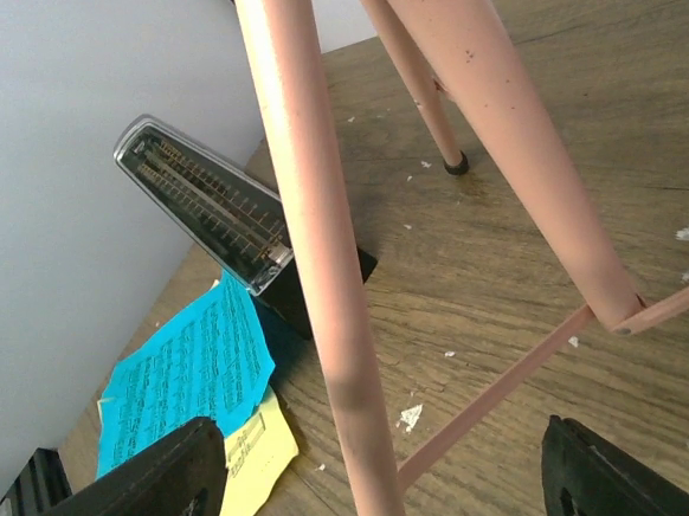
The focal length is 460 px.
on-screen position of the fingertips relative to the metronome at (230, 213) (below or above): below
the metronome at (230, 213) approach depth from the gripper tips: 25.6 cm
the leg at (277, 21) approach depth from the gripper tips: 2.1 cm
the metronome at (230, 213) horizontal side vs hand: left
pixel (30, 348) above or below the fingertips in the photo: above
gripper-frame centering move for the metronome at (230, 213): 11.3 cm to the left; 2.9 cm down
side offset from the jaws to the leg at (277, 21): 1.9 cm to the left
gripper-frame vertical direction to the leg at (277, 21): up
